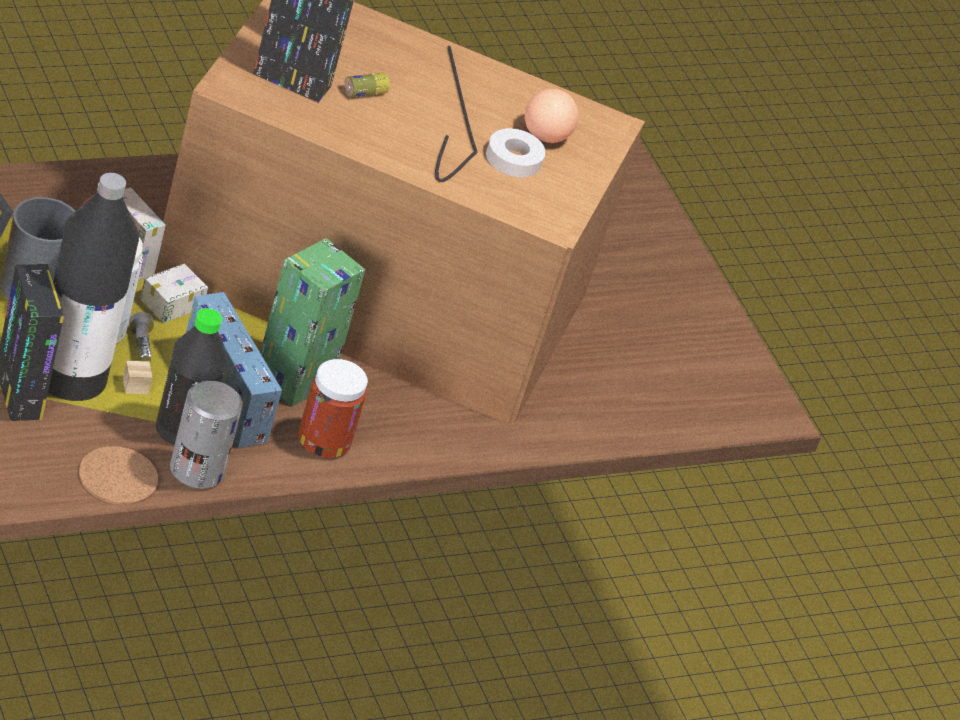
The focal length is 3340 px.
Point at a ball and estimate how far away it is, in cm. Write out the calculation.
Pixel: (551, 115)
Endpoints: (552, 89), (552, 142)
Apparent size = 142 - 89 = 53 px
Actual size ≈ 6.5 cm
Depth = focal length · actual size / apparent size = 3340 · 6.5 / 53 = 409.6 cm
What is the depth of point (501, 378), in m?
4.138
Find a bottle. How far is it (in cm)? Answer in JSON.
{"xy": [191, 369], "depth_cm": 392.7}
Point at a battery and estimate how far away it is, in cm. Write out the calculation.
Pixel: (366, 84)
Endpoints: (344, 87), (388, 82)
Apparent size = √((388 - 344)² + (87 - 82)²) = 44 px
Actual size ≈ 5.5 cm
Depth = focal length · actual size / apparent size = 3340 · 5.5 / 44 = 417.5 cm
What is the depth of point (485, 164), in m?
4.072
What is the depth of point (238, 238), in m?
4.149
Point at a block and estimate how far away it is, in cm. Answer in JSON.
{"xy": [137, 377], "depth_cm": 403.9}
